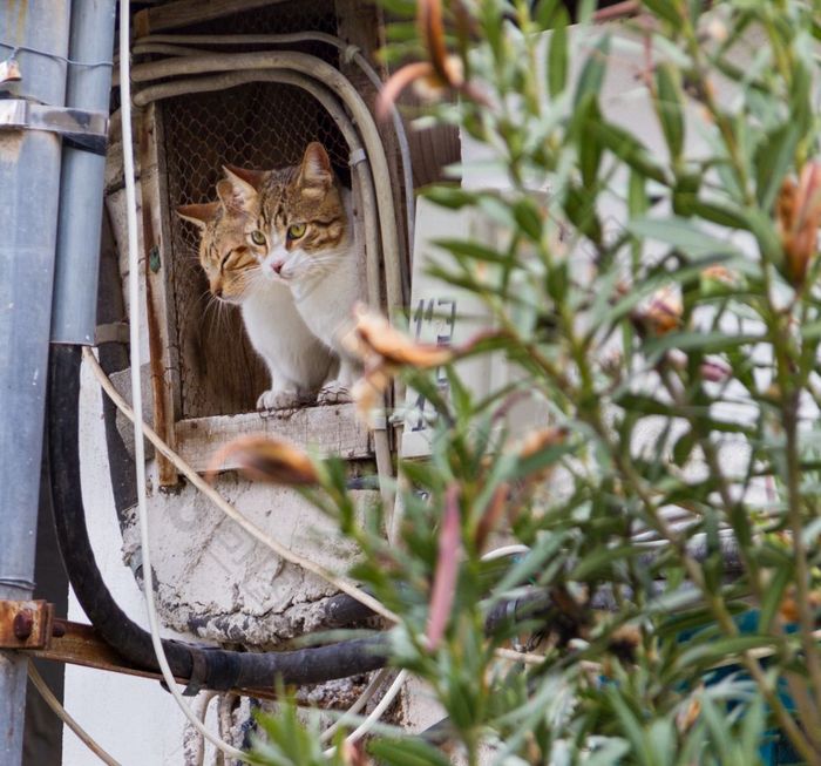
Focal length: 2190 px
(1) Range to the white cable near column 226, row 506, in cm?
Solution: 241.3 cm
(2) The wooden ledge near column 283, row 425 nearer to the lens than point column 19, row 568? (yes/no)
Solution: no
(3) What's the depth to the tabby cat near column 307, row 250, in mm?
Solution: 2732 mm
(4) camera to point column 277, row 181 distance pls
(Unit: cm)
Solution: 275.6 cm
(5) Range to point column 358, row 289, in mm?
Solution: 2659 mm
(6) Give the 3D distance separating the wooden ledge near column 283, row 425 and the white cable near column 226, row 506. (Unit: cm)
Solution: 16.7 cm
